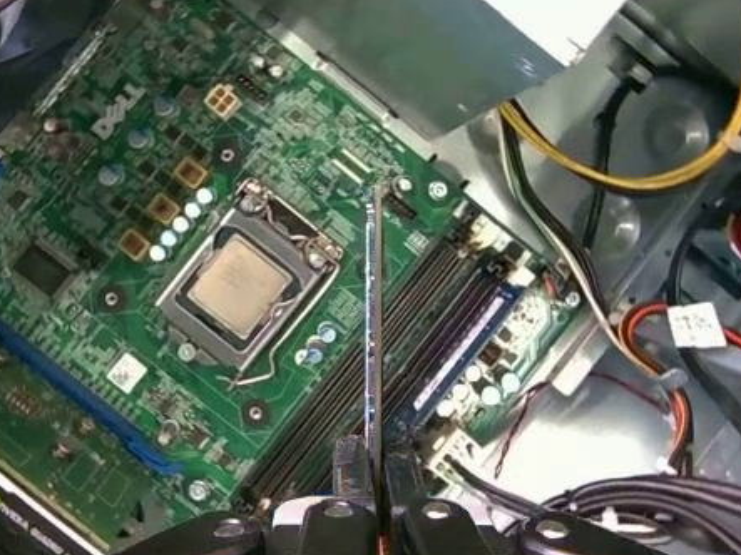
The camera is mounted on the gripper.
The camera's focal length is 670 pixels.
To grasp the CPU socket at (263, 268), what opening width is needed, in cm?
The CPU socket at (263, 268) has a width of 5 centimetres.
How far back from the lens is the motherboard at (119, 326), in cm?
Looking through the camera, the motherboard at (119, 326) is about 27 centimetres away.
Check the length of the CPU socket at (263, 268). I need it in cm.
In real life, the CPU socket at (263, 268) is about 7 centimetres long.
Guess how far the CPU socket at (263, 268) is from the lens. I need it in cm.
The CPU socket at (263, 268) is at a depth of 27 centimetres.
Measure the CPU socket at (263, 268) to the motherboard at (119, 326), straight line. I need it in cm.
The distance from the CPU socket at (263, 268) to the motherboard at (119, 326) is 6 centimetres.
